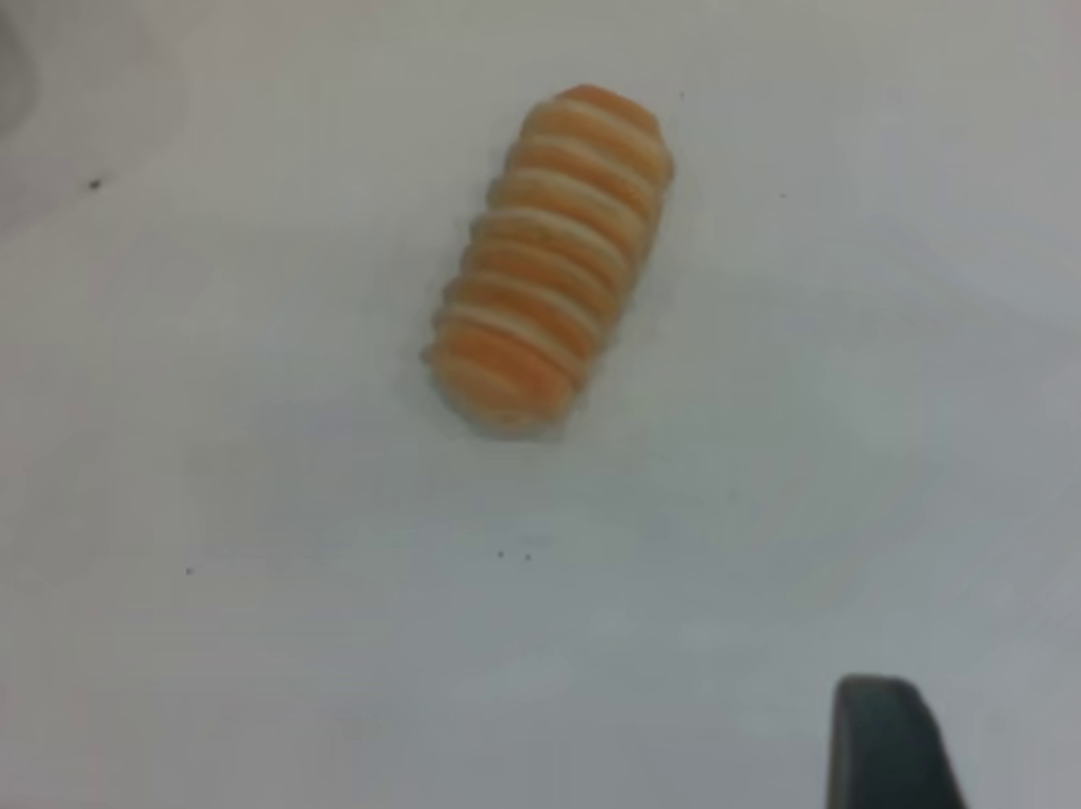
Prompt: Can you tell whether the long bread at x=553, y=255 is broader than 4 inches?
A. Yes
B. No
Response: B

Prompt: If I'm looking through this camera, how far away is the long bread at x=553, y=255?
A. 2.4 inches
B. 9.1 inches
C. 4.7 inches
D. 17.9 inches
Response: D

